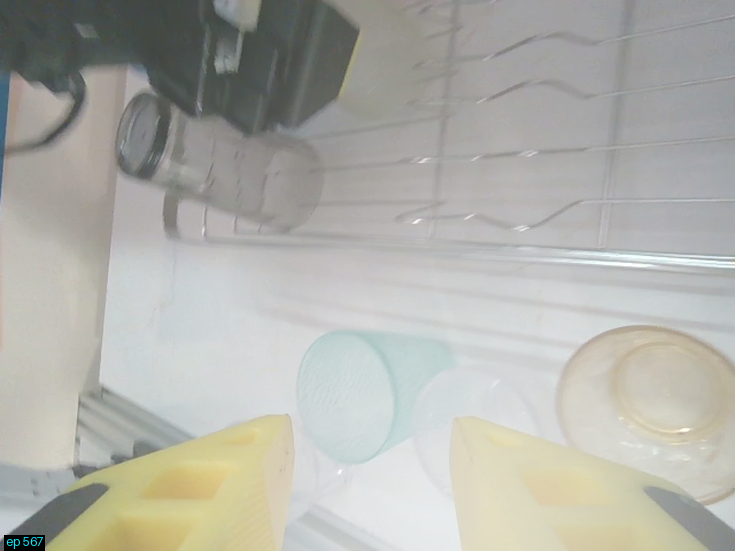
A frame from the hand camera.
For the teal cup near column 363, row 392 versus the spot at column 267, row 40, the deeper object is the teal cup near column 363, row 392.
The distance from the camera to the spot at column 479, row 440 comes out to 78 mm.
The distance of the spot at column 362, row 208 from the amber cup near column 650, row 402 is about 247 mm.
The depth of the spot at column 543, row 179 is 291 mm.
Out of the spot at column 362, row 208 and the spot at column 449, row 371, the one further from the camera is the spot at column 362, row 208.
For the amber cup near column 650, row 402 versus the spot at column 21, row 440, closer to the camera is the amber cup near column 650, row 402.
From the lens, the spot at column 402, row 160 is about 356 mm away.
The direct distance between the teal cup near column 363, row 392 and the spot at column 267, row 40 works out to 181 mm.
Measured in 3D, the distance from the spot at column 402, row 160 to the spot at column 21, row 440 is 729 mm.
